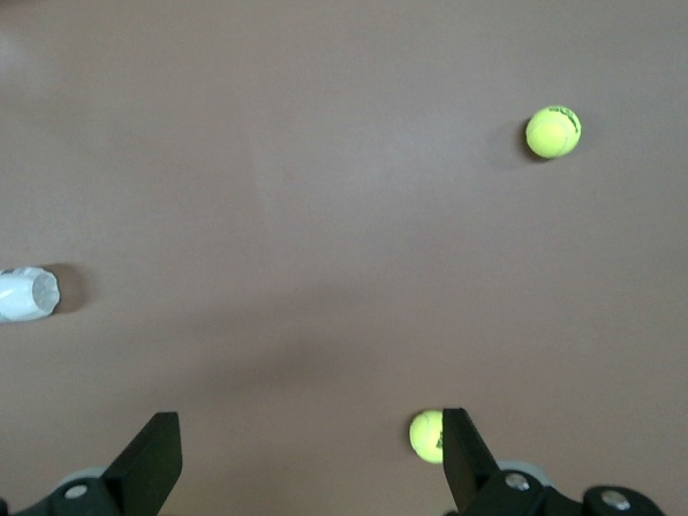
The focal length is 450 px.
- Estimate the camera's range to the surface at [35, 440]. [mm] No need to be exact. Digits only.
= 683
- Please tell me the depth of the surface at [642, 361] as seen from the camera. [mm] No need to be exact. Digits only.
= 664
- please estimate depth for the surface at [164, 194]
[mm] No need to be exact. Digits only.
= 643
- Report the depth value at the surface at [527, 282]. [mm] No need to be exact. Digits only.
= 653
